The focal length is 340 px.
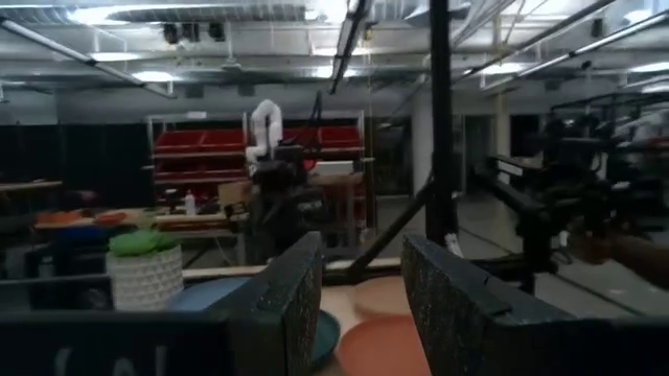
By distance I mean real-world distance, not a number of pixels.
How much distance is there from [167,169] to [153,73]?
63.11 inches

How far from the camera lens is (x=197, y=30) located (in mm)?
4023

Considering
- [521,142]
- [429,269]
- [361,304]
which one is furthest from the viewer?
[521,142]

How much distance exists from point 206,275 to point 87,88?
4661 millimetres

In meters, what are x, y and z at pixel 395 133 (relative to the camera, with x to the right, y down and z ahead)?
(0.768, -0.760, 4.442)

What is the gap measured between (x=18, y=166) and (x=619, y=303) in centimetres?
564.0

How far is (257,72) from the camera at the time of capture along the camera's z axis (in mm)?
4390

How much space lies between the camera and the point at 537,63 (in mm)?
4223

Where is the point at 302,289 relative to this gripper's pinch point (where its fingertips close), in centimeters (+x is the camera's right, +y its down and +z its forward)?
(-1.7, 0.2, -3.8)

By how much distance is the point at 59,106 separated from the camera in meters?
4.156

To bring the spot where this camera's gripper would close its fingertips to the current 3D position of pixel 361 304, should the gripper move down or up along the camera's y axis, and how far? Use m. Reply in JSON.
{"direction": "down", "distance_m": 0.198}

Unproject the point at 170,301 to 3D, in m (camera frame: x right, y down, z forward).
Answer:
(-0.331, 0.220, 0.671)

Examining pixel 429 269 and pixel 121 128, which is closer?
pixel 429 269

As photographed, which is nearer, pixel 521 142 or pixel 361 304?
pixel 361 304

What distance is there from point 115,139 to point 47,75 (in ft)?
4.329

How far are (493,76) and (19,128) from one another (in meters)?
5.829

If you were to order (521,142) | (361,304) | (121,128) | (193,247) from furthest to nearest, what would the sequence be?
(521,142), (121,128), (193,247), (361,304)

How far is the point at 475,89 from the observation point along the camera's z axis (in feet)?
15.136

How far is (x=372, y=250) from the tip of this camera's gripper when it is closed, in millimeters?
696

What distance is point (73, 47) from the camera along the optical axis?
3869 millimetres

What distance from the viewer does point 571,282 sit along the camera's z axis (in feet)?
8.229

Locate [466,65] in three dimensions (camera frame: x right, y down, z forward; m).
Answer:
(1.651, -1.604, 4.287)

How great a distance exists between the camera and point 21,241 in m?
2.956

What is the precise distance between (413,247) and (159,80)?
4972 mm

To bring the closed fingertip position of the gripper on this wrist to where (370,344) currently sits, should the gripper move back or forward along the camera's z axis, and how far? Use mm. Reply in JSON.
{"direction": "forward", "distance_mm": 402}

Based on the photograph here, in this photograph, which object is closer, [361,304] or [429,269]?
[429,269]

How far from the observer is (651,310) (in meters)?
2.047
